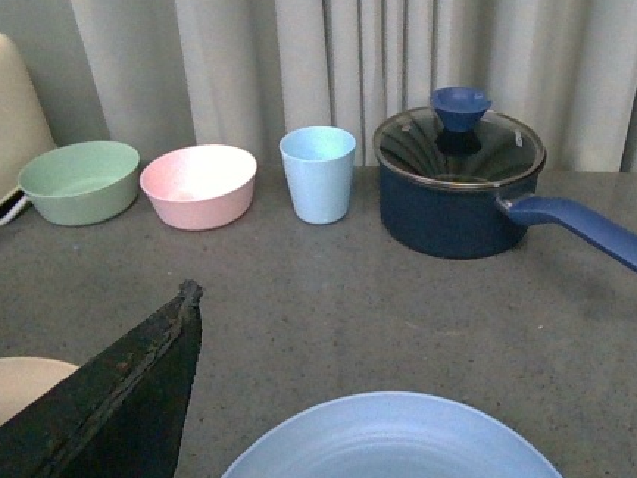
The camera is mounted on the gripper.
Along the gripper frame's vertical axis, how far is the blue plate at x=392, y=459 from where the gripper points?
10.6 inches down
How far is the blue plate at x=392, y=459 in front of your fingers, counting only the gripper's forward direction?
roughly 6.1 inches
